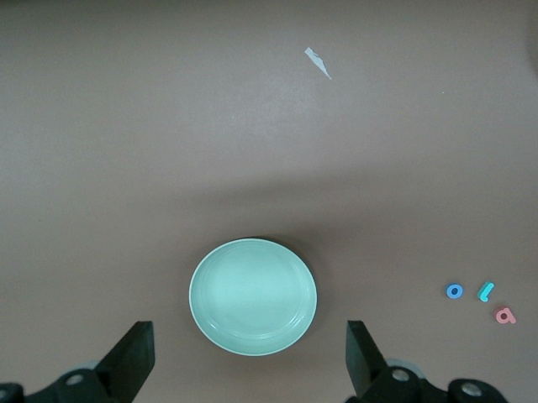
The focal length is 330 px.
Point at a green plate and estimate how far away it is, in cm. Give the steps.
Pixel: (253, 298)
Endpoints: (189, 297), (316, 297)
Size in the image = 316 − 189 = 127 px
Physical size ≈ 20.0 cm
Distance from the camera = focal length × physical size ÷ size in the image = 330 × 20.0 ÷ 127 = 52.0 cm
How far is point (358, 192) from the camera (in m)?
0.49
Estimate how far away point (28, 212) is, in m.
0.52
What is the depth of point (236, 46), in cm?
45.7
